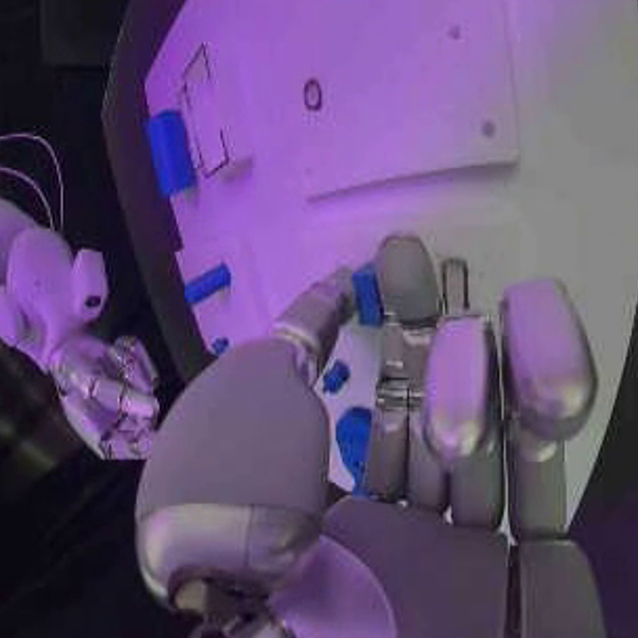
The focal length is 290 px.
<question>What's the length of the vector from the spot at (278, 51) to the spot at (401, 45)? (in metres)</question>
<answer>Approx. 0.076 metres</answer>
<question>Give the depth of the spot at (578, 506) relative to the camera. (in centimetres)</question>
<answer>Approx. 10.8 centimetres</answer>
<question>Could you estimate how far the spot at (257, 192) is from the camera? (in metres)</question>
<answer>Approx. 0.189 metres</answer>
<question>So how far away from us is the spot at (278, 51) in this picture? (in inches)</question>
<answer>Approx. 5.3 inches</answer>
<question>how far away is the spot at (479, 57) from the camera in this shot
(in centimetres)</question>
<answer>Approx. 7.7 centimetres</answer>
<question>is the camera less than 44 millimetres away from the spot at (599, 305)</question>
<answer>Nope</answer>
